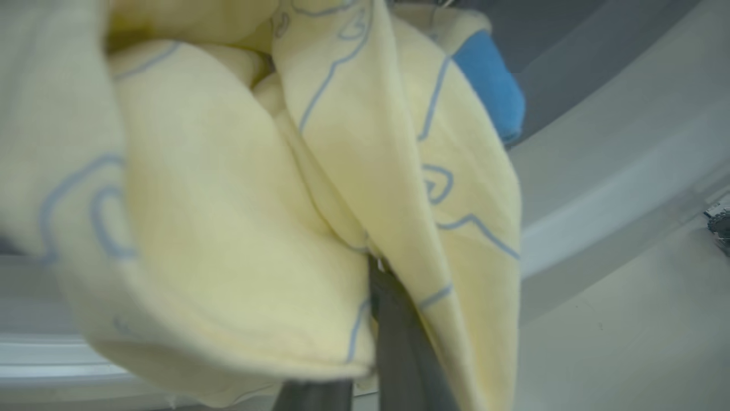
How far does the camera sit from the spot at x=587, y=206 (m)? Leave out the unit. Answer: 0.132
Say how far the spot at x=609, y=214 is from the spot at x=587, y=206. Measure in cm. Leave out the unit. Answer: 1.0
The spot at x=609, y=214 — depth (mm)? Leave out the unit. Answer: 129
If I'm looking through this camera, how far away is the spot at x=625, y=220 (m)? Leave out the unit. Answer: 0.128
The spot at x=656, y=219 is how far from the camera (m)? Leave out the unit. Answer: 0.139
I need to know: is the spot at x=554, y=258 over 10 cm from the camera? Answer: yes
